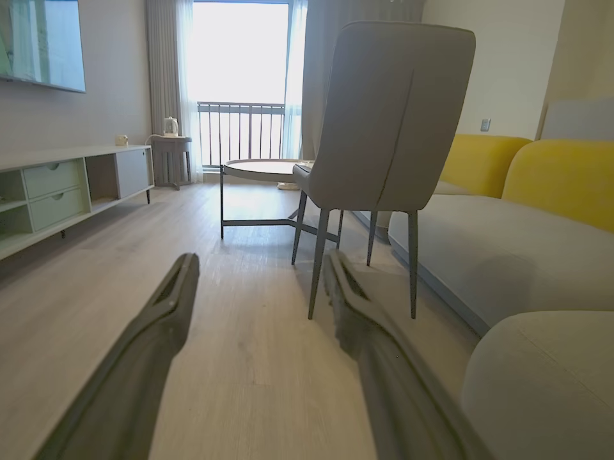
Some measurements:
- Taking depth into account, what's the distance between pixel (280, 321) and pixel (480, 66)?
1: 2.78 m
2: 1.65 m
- 1
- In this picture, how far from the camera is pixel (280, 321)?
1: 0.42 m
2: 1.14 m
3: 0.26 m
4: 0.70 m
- 2
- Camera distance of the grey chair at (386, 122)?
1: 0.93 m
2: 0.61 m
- 1
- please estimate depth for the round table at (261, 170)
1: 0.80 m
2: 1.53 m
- 2
